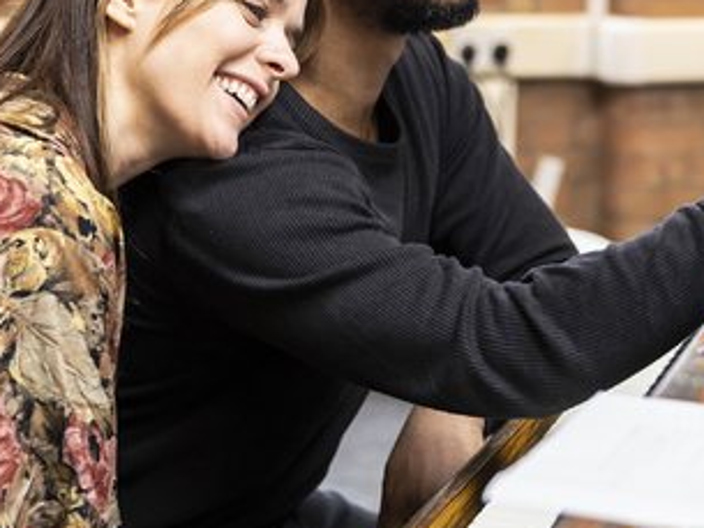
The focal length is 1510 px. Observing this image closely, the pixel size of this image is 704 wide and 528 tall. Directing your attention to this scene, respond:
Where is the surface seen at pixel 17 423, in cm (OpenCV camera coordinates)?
(-23, 11, 107)

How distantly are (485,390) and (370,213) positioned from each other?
199 millimetres

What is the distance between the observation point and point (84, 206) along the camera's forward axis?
1.12 metres

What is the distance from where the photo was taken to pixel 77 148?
121cm

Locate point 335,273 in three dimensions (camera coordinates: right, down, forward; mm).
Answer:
(-13, 7, 1232)

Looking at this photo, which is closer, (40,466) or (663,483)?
(663,483)

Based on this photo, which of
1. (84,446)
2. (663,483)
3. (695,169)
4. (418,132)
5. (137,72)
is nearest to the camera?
(663,483)

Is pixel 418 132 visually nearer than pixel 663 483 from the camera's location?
No

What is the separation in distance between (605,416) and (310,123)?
658 millimetres

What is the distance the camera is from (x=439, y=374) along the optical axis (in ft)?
4.02

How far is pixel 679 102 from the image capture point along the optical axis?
3.91m

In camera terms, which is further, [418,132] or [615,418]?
[418,132]

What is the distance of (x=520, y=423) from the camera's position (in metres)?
1.32

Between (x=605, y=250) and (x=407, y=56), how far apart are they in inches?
18.5

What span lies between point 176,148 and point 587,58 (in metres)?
2.78

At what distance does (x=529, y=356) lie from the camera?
1225 mm

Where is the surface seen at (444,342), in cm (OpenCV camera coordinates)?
(7, 6, 122)

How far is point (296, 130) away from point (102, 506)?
434 mm

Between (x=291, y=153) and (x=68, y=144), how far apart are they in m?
0.21

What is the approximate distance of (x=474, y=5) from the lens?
1.50m

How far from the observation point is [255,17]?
1310 mm

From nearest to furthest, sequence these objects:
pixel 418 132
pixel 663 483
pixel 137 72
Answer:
pixel 663 483, pixel 137 72, pixel 418 132

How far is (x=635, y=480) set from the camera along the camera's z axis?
738mm
